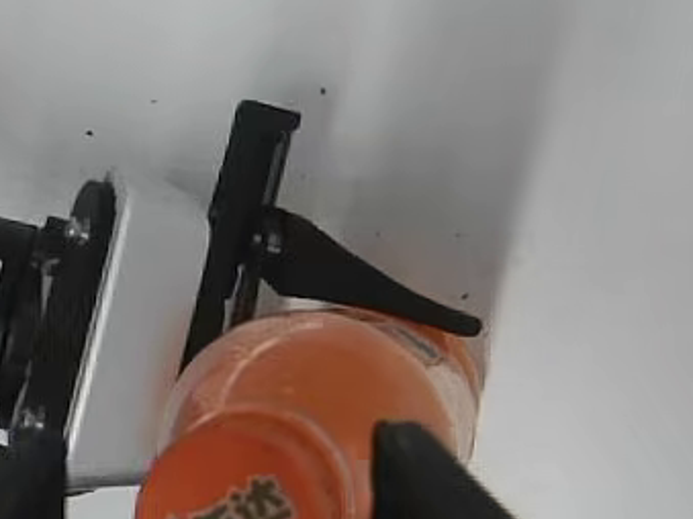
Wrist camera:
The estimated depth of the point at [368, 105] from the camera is thirty-nine centimetres.
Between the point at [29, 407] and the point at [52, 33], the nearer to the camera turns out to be the point at [29, 407].
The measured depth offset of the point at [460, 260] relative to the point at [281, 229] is nine centimetres.
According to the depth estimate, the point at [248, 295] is twenty-nine centimetres from the camera.
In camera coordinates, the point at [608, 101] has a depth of thirty-seven centimetres.
